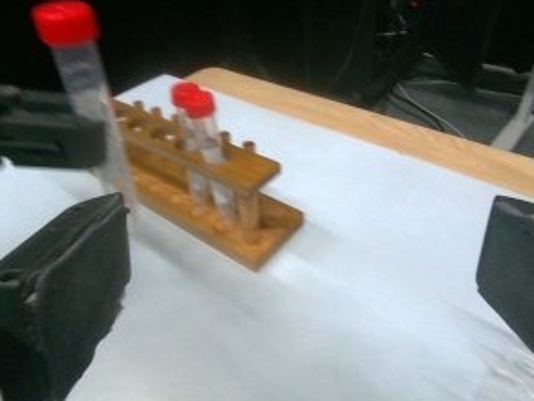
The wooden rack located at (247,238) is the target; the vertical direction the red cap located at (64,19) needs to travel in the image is down.
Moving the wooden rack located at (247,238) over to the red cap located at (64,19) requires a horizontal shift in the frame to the left.
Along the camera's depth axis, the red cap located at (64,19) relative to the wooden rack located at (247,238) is closer.
